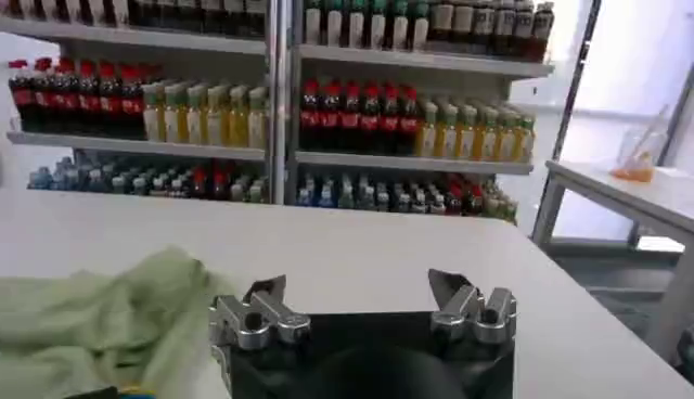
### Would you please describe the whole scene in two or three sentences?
A black and silver gripper reaches over a white table, with a crumpled light green cloth on the left. Behind the table, shelves hold rows of bottles with dark, yellow and clear contents, many of the dark ones with red caps. On the right, a second table holds a clear container with something orange in it, near a bright background.

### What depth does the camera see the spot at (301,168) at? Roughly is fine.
Close to 5 feet.

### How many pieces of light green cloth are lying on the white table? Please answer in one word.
One

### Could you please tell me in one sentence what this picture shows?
A robot gripper is held over a white table with a light green cloth on it, in front of shelves stocked with bottled drinks.

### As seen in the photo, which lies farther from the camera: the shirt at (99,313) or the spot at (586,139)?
The spot at (586,139) is the farther one.

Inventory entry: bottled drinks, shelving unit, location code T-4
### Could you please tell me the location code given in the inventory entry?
The location code is T-4.

